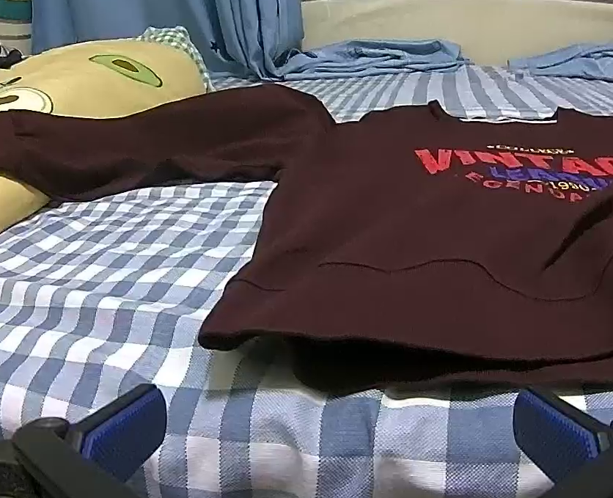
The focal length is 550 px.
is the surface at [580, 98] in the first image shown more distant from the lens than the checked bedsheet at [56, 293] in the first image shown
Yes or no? Yes.
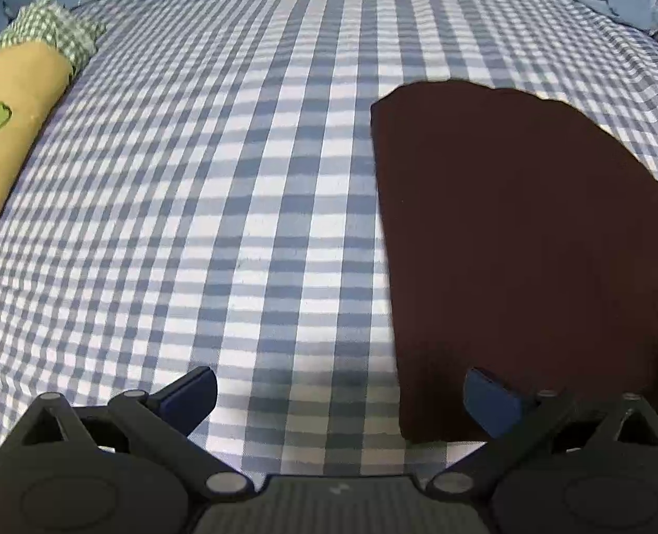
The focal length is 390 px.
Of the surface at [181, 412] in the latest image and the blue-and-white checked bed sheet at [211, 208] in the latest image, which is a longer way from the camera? blue-and-white checked bed sheet at [211, 208] in the latest image
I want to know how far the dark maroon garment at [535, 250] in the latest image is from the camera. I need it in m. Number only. 0.319
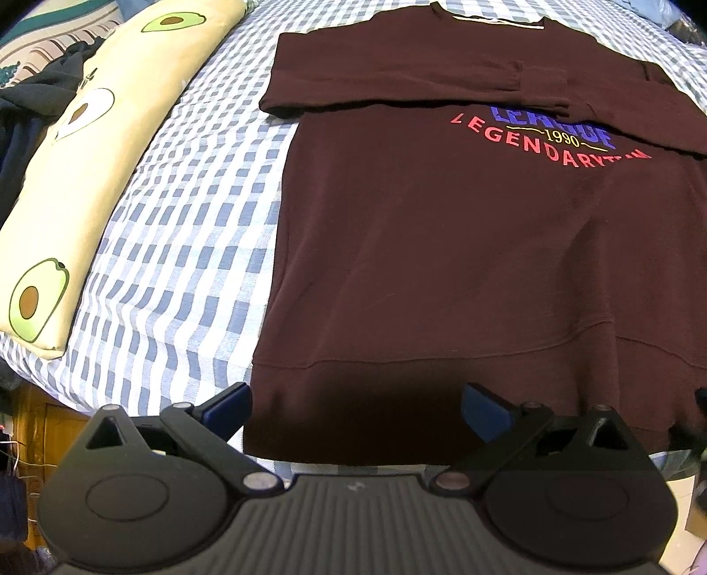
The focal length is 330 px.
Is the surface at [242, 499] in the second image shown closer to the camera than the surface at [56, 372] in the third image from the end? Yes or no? Yes.
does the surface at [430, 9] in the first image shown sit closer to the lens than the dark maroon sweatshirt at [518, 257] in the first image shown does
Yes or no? No.
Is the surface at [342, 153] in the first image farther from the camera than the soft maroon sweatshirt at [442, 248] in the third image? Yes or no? Yes.
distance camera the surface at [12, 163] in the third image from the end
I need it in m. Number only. 0.537
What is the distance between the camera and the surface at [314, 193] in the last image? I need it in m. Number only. 0.267
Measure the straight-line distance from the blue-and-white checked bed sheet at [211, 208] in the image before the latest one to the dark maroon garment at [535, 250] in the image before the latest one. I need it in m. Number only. 0.322
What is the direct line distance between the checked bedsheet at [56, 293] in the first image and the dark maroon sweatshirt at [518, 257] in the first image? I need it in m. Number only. 0.315
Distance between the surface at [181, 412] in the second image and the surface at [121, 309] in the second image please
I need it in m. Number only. 0.286
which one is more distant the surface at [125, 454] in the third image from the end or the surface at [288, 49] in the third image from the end surface at [288, 49] in the third image from the end
